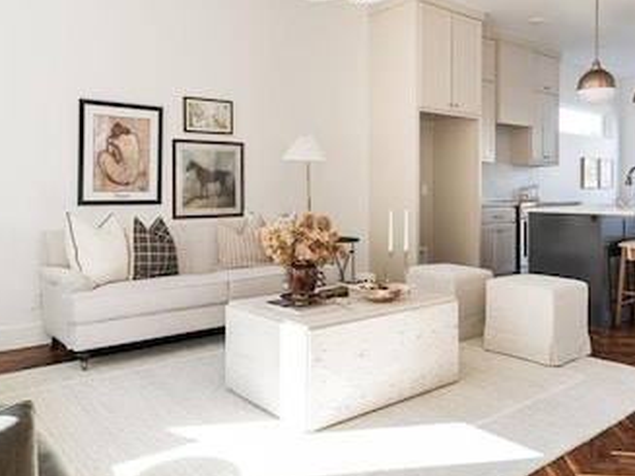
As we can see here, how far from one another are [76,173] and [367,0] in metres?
2.52

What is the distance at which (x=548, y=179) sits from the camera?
28.0 ft

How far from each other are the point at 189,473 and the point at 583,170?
858 cm

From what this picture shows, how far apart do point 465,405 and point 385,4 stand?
4.20 m

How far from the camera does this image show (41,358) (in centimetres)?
401

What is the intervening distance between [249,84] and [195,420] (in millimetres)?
3257

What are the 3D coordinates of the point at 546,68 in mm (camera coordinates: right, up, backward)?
(3085, 2280, -7522)

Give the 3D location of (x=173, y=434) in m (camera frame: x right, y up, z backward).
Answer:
(-0.65, -0.88, -2.77)

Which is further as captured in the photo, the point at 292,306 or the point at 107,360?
the point at 107,360

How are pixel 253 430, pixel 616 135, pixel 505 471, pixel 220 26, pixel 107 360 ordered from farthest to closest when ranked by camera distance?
pixel 616 135 > pixel 220 26 > pixel 107 360 > pixel 253 430 > pixel 505 471

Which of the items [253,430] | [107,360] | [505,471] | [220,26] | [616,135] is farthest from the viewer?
[616,135]

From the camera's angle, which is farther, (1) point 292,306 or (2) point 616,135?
(2) point 616,135

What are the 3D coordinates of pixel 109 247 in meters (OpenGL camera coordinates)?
(-1.39, -0.05, -3.99)

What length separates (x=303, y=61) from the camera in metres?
5.58

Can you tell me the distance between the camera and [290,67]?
216 inches

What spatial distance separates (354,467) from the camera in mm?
2423

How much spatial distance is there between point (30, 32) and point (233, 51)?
165cm

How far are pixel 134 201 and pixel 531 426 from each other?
131 inches

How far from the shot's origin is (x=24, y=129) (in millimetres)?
4182

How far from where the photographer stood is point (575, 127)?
359 inches

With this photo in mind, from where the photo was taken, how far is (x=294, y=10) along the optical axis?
18.0ft

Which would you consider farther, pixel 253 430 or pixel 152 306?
pixel 152 306

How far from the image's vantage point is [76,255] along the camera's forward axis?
393 centimetres
